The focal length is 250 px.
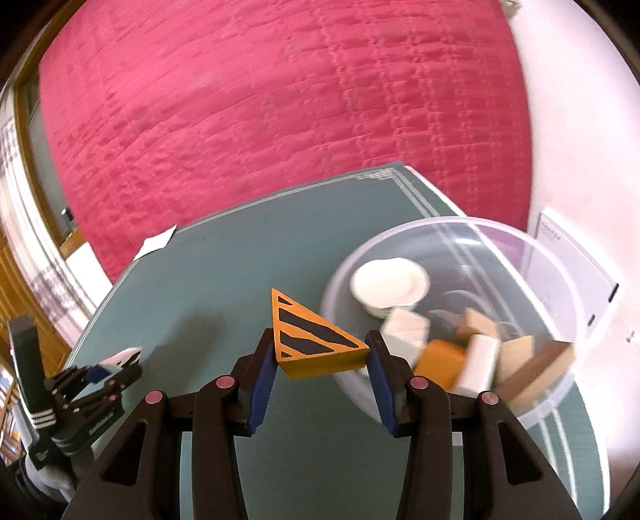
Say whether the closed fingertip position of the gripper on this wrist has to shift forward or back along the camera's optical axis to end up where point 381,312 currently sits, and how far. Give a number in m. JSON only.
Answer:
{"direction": "forward", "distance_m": 0.061}

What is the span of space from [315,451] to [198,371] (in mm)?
147

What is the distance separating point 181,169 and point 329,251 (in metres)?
0.54

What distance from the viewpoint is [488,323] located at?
0.15 m

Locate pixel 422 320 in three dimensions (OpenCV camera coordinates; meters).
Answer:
(0.075, 0.037, 0.169)

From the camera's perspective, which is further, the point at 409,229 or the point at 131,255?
the point at 131,255

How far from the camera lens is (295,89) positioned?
1.536ft

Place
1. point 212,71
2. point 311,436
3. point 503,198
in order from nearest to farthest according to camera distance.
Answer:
point 311,436 → point 212,71 → point 503,198

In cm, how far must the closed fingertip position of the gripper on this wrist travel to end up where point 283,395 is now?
8.6

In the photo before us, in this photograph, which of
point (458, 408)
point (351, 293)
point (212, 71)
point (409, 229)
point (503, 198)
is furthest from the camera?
point (503, 198)

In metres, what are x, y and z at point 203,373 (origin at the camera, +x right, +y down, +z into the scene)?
(-0.119, 0.104, 0.214)

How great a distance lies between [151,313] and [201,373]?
7.75 inches

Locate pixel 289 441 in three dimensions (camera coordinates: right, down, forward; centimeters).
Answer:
(-2.3, 12.2, 14.6)

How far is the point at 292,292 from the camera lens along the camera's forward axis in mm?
276

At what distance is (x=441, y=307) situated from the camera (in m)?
0.20

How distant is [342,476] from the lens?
117mm

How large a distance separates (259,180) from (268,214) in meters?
0.18

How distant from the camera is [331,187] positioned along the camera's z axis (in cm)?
50.6

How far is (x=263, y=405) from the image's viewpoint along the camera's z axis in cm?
7.8

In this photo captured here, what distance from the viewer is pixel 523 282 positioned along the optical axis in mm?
185

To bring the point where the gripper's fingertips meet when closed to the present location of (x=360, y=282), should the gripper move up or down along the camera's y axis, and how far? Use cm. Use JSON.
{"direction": "up", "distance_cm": 2.6}

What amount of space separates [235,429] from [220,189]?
66.2cm

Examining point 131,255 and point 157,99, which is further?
point 131,255

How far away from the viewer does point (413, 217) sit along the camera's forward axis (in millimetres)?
330

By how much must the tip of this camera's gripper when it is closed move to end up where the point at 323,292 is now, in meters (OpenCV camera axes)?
(0.002, -0.014, 0.132)

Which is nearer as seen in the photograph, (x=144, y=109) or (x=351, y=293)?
(x=351, y=293)

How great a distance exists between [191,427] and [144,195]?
0.80 meters
